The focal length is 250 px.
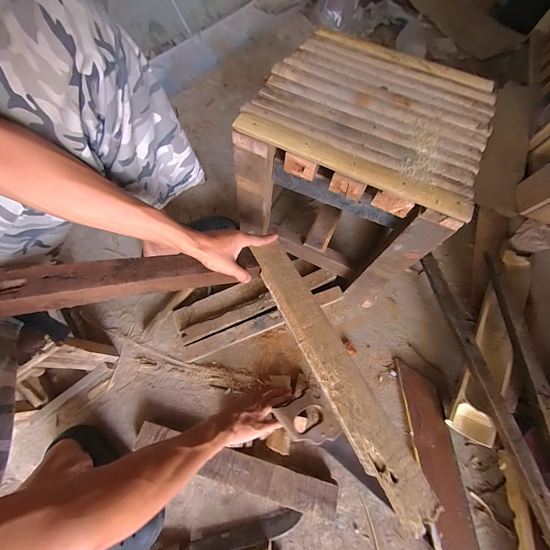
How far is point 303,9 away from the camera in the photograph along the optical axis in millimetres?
1237

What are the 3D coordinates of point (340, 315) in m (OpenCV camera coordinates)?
(0.184, 0.115, 0.693)

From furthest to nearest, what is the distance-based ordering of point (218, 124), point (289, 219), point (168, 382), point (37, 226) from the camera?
point (218, 124)
point (289, 219)
point (168, 382)
point (37, 226)

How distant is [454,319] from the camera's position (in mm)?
618

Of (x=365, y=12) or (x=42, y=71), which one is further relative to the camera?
(x=365, y=12)

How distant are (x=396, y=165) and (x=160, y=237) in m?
0.372

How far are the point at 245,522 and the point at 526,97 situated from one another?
5.901 feet

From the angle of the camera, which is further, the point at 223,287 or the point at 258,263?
the point at 223,287

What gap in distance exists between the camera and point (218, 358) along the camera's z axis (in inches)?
24.37

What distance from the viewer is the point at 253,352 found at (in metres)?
0.634

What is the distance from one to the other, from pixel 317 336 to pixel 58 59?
1.502ft

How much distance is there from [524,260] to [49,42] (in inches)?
43.95

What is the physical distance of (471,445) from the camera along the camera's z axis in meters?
0.583

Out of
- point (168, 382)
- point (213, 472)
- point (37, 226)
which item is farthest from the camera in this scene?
point (168, 382)

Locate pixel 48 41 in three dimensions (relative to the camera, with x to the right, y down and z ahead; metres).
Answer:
(-0.231, -0.239, 0.251)

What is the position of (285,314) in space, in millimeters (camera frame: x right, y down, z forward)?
(18, 67, 415)

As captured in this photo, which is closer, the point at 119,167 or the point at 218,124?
the point at 119,167

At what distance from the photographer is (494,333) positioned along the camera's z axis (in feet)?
2.202

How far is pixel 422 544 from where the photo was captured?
507 mm

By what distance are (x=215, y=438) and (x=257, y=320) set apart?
0.262 m

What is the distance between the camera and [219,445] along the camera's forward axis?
1.338ft

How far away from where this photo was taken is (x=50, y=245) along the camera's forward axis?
401mm

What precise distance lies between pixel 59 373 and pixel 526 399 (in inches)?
45.19
